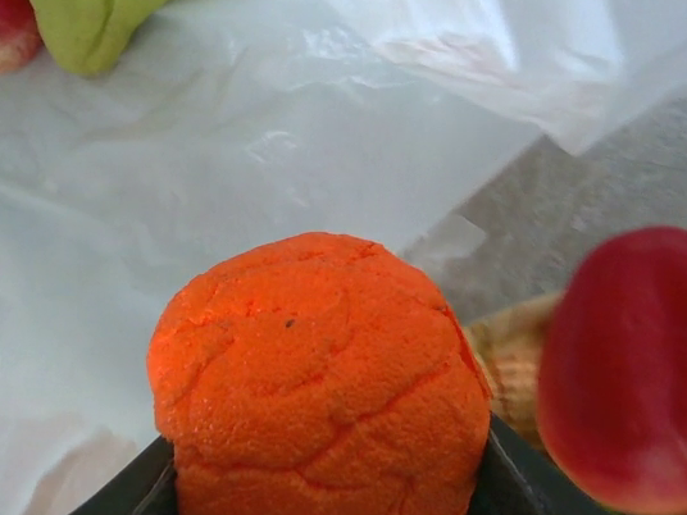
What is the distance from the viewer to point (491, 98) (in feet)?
0.62

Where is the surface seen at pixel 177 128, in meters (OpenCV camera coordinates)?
(-0.074, -0.057, 0.220)

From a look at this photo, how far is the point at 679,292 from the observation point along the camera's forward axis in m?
0.12

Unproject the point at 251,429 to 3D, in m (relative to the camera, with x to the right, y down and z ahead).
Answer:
(-0.012, 0.023, 0.068)

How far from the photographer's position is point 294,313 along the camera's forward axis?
0.07m

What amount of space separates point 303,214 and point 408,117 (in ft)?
0.19

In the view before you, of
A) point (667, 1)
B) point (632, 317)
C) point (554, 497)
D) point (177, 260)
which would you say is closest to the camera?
point (554, 497)

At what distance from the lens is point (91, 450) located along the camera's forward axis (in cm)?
23.2

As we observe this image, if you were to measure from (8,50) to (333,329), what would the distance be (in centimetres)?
23.3

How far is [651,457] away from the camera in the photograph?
0.381ft

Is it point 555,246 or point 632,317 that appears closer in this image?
point 632,317

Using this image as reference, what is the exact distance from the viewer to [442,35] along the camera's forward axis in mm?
192

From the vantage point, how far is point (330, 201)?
20.3 cm

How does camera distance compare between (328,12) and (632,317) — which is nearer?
(632,317)

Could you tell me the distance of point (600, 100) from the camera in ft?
0.59

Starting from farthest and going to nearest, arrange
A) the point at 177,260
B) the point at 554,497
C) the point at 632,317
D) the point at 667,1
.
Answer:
the point at 177,260
the point at 667,1
the point at 632,317
the point at 554,497

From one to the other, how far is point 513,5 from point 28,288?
0.25m

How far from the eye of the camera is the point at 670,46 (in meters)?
0.17

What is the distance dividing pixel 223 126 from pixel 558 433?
0.17m

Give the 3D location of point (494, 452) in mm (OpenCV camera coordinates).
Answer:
(23, 30, 78)

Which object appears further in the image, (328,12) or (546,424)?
(328,12)

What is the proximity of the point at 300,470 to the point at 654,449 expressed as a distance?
0.09 m

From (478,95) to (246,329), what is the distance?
0.493ft
